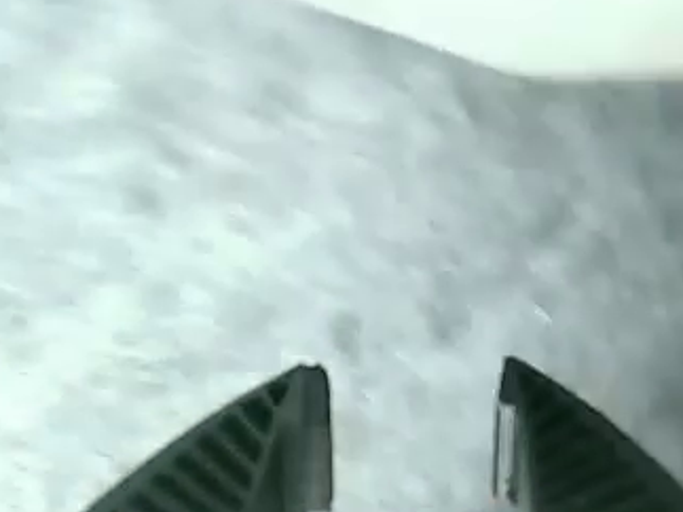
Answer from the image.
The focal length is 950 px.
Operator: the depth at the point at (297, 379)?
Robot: around 12.6 centimetres
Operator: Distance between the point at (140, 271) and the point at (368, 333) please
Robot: around 4.6 centimetres
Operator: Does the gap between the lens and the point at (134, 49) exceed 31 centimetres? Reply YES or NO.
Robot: NO
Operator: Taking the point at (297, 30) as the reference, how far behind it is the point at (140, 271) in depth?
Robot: around 2.7 centimetres
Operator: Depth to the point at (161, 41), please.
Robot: around 15.4 centimetres
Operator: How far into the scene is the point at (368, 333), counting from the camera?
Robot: around 19.1 centimetres
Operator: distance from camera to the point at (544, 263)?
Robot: around 18.2 centimetres
